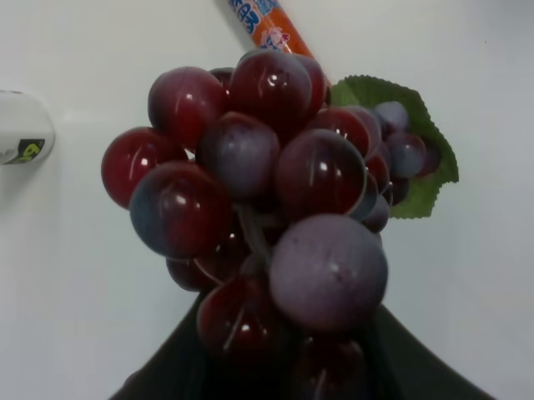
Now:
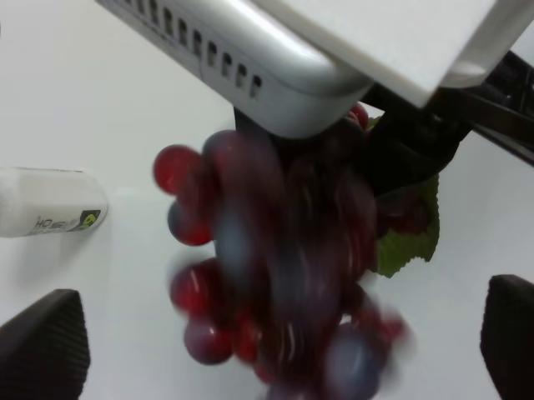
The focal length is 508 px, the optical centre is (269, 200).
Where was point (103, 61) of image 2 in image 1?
out of view
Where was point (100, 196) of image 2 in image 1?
[45, 122]
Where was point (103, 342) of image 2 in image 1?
[55, 291]
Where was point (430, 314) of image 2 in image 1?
[427, 265]
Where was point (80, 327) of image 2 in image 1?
on the gripper
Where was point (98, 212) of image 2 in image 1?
[42, 141]
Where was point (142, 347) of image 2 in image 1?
[99, 296]
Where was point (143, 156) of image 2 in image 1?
[94, 74]
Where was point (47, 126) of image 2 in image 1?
out of view
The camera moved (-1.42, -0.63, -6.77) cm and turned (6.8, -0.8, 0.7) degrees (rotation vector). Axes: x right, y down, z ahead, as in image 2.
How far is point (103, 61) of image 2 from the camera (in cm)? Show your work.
Match in image 1: out of view, so can't triangulate
Estimated depth ≈ 49.6 cm
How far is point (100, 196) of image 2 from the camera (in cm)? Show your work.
Match in image 1: (45, 122)
Lens distortion: small
Without the rotation = (45, 122) rotated by (-6.8, 0.8, -0.7) degrees = (55, 186)
Shift in x = 55 - 100 = -45 px
Pixels from centre = 55 - 269 = -214 px
Depth = (focal length * move right - pixels from centre * move ahead) / shift = (508 * (-1.42) - (-214) * (-6.77)) / (-45) = (-721.36 - 1448.78) / (-45) = -2170.14 / (-45) = 48.2 cm
